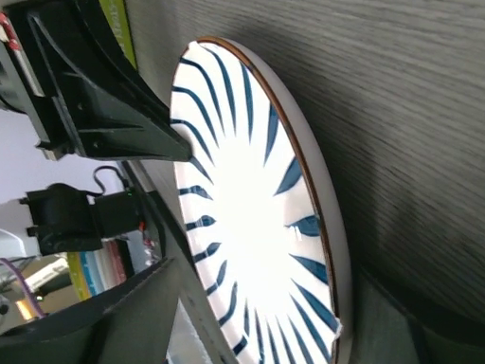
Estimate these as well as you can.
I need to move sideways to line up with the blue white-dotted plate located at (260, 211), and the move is 2 millimeters to the left.
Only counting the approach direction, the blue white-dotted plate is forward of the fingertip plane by 44 millimeters.
